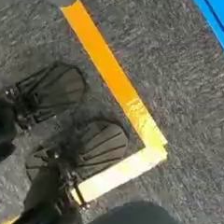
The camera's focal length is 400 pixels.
Question: Looking at this photo, what's the depth of the spot at (x=78, y=42)?
Answer: Approximately 74.2 centimetres

Question: Check: the spot at (x=191, y=36) nearer than 100 centimetres to camera?
Answer: Yes

Question: Depth to the grey floor seen at (x=201, y=119), please.
Answer: Approximately 72.5 centimetres

Question: From where the camera stands, is the spot at (x=195, y=78) or the spot at (x=12, y=173) closer?
Answer: The spot at (x=195, y=78)

Question: What distance separates the spot at (x=46, y=83) from the camera?
Answer: Approximately 76.7 centimetres

